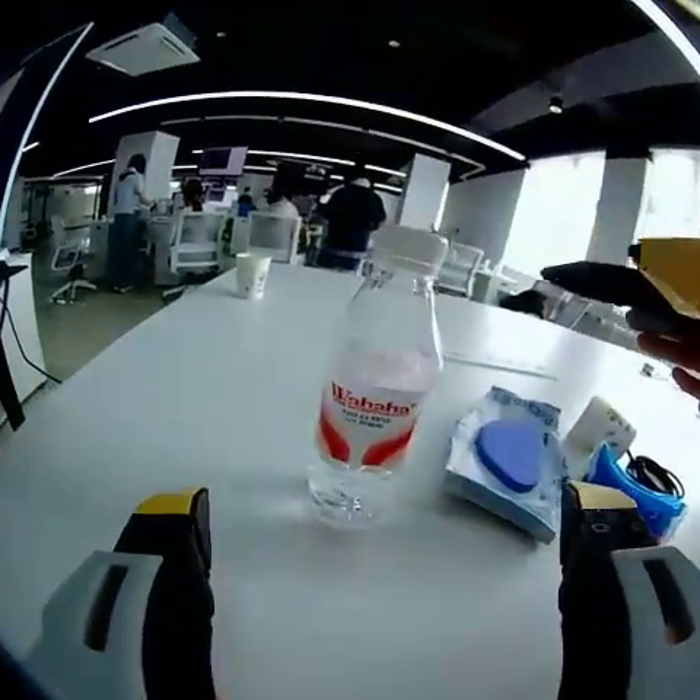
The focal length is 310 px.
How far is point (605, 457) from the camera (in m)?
0.244
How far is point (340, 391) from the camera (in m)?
0.134
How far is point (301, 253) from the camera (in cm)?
258.8
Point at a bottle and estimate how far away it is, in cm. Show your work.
Location: (372, 379)
Opposite edges: (333, 362), (429, 391)
Span in the image = sqrt((429 - 333)**2 + (391 - 362)**2) = 100 px
True span ~ 4.5 cm
Distance from the camera = focal length * true span / span in the image = 310 * 4.5 / 100 = 13.9 cm
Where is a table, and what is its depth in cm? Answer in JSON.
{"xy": [169, 425], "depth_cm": 21.6}
